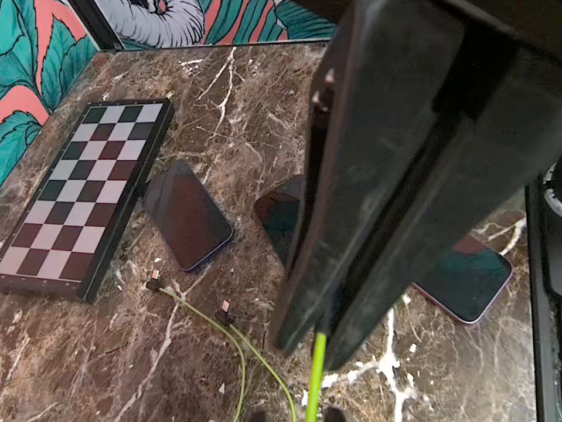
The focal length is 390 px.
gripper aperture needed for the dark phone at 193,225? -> Roughly 0.070 metres.
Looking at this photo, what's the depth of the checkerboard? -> Roughly 0.459 metres.
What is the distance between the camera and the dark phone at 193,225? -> Roughly 0.463 metres.
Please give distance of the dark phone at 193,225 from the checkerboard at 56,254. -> Roughly 0.162 metres.
